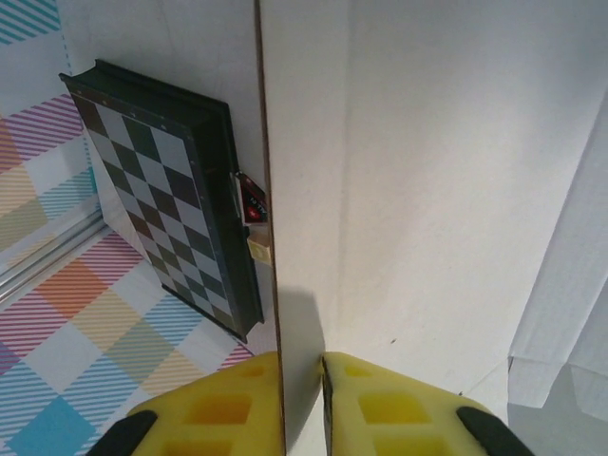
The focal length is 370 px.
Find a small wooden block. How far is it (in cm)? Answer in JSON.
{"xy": [258, 241], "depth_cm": 39.7}
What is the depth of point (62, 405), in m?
0.613
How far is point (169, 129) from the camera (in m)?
0.305
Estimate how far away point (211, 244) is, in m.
0.398
